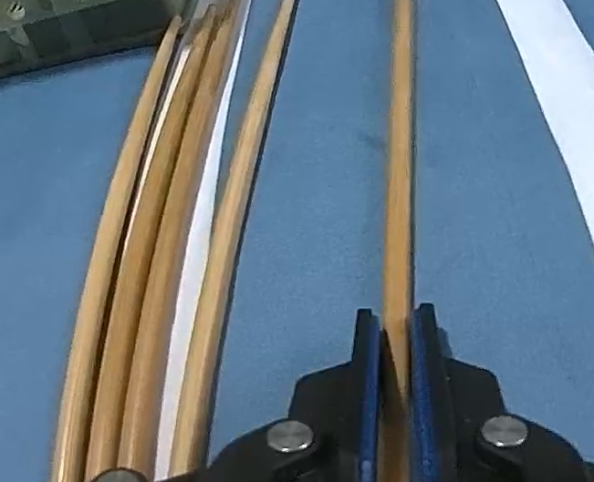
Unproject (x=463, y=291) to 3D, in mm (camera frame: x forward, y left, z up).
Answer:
(136, -41, -13)

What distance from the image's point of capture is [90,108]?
21.0 centimetres

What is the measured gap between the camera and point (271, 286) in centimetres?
14.9

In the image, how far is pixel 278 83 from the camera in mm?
194

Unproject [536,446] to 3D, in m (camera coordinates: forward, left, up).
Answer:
(0.069, -0.032, -0.030)

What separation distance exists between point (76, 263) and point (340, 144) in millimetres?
91

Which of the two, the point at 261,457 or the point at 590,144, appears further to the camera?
the point at 590,144

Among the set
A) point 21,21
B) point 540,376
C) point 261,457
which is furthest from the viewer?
point 21,21

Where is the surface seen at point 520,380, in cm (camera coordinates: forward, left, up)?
(12.0, -5.1, -3.3)

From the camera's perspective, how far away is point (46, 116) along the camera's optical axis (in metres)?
0.214

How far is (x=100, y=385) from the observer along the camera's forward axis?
137 mm

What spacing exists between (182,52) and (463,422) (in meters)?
0.187

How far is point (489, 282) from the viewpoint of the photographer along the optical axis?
0.136m

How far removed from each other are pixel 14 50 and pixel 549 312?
0.245 meters

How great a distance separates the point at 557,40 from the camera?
0.595ft

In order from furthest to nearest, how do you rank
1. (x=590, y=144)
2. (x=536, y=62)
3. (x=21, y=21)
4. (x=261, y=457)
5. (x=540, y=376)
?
(x=21, y=21) → (x=536, y=62) → (x=590, y=144) → (x=540, y=376) → (x=261, y=457)

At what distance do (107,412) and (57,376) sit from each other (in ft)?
0.080

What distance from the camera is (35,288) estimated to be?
0.540ft

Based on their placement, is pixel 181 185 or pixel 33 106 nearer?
pixel 181 185

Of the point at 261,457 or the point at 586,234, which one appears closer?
the point at 261,457

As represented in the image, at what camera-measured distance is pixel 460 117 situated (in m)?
0.169

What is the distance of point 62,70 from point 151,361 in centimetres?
15.7

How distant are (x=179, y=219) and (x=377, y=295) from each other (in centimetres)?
6.3
